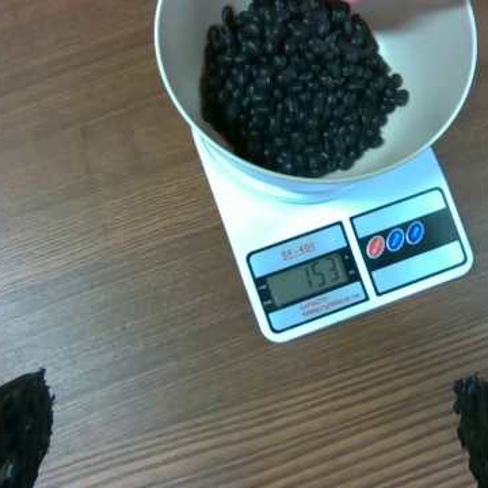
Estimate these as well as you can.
What lateral offset do the fingertips have to make up to be aligned with the scale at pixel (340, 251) in centimeters? No need to be exact. Reply in plain English. Answer: The sideways correction needed to align the end effector with the scale is 5 centimetres to the right.
What lateral offset do the fingertips have to make up to be aligned with the round white bowl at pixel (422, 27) in centimeters? No need to be exact. Reply in plain English. Answer: The sideways correction needed to align the end effector with the round white bowl is 9 centimetres to the right.
What lateral offset do the fingertips have to make up to be aligned with the display in centimeters? No need to be exact. Reply in plain English. Answer: The sideways correction needed to align the end effector with the display is 2 centimetres to the right.
